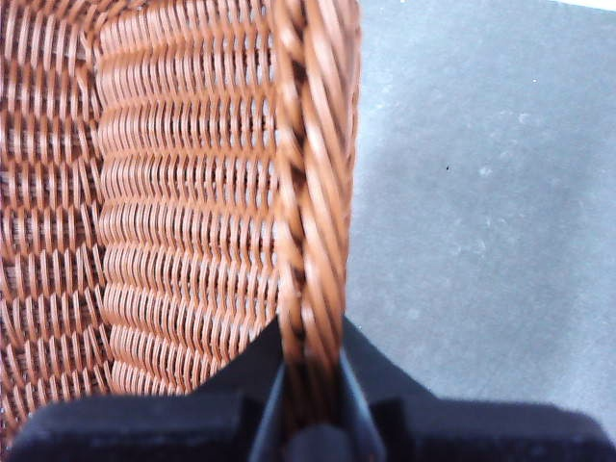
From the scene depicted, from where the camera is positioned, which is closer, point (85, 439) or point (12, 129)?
point (85, 439)

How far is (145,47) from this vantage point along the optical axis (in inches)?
8.60

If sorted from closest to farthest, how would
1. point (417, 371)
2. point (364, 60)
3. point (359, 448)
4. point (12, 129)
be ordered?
point (359, 448)
point (12, 129)
point (417, 371)
point (364, 60)

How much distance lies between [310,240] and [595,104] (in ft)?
1.741

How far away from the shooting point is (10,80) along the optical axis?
218mm

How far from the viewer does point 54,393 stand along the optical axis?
0.235 meters

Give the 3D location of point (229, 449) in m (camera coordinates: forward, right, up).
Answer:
(0.053, -0.010, -0.027)

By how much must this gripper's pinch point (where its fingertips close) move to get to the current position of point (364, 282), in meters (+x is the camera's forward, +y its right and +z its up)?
(0.324, 0.052, -0.030)

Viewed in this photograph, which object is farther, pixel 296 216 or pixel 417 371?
pixel 417 371

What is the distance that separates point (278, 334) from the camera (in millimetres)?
105

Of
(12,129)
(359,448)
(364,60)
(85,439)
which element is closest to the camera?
(85,439)

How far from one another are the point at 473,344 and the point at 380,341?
87 mm

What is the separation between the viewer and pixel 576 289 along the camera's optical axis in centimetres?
42.0

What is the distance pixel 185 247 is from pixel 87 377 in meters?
0.103

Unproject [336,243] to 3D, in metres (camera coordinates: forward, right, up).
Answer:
(0.096, 0.005, -0.003)

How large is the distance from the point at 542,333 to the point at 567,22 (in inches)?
15.70

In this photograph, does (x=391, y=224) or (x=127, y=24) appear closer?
(x=127, y=24)

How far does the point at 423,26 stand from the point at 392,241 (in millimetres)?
314

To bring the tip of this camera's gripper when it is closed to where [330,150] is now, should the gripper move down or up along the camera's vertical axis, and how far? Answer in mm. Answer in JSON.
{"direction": "up", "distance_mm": 43}

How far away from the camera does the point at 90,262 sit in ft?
0.797

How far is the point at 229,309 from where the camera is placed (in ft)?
0.636

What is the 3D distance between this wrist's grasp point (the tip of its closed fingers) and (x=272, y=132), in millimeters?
84

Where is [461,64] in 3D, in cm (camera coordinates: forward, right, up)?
(54.8, 18.3, 20.7)

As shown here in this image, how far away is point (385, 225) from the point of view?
479 millimetres

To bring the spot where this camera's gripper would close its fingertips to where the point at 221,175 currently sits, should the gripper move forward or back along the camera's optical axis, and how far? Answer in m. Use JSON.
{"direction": "forward", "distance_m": 0.061}

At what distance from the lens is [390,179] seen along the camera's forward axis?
1.642 feet
